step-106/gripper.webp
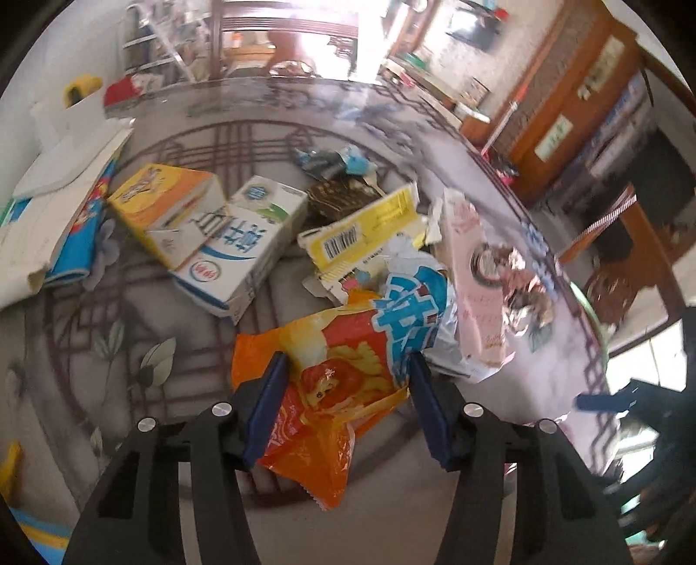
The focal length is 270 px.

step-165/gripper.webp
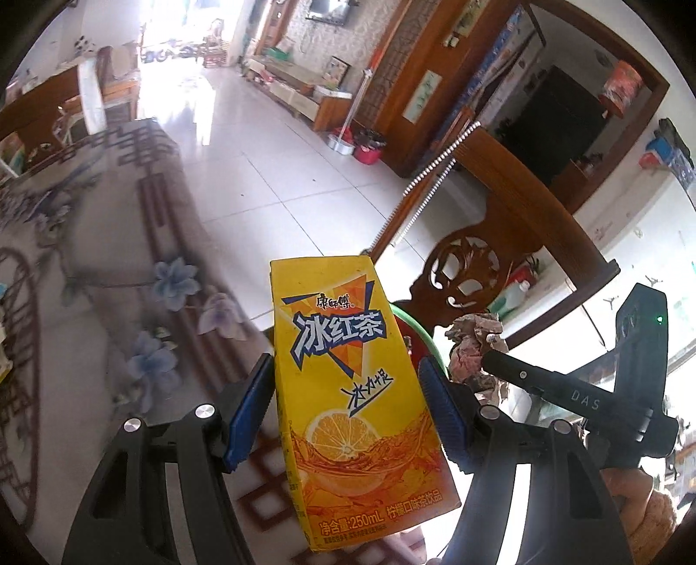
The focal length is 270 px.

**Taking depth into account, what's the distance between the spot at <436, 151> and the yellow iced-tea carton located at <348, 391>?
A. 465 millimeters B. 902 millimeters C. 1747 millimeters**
A

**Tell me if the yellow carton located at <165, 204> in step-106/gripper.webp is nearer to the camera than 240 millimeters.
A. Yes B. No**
A

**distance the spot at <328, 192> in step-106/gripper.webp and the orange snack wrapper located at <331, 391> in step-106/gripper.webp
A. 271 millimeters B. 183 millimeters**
B

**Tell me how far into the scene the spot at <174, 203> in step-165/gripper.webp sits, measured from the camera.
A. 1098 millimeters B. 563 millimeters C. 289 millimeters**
C

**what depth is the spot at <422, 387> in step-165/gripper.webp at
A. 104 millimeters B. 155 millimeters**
A

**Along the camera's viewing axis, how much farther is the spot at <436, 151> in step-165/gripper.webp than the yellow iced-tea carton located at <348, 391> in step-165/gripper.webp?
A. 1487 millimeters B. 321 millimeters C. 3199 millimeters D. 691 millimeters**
B

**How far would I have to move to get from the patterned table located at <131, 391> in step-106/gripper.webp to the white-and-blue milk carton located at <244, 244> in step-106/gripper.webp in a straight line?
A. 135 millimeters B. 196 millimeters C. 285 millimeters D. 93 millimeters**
A

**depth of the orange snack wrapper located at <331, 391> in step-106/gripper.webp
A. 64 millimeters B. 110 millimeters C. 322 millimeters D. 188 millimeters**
B

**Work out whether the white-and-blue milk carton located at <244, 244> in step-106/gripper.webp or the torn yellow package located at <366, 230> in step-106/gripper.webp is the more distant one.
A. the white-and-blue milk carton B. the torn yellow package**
B

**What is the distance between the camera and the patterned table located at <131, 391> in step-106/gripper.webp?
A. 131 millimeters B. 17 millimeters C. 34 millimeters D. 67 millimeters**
A

